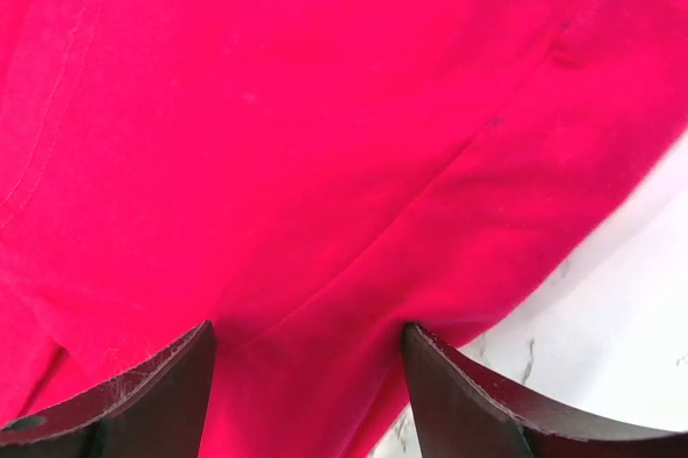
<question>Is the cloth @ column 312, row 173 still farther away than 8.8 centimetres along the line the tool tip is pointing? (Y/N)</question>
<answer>N</answer>
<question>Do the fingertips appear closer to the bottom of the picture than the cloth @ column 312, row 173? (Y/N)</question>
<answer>Y</answer>
